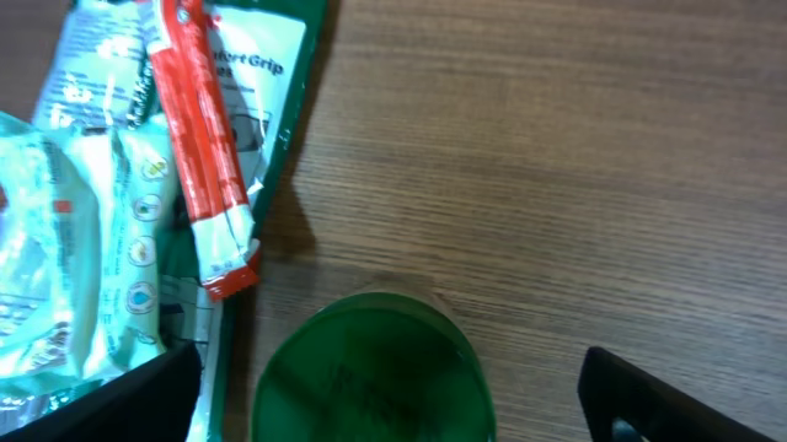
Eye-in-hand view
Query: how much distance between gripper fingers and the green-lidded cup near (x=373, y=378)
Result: Approx. 1.1 cm
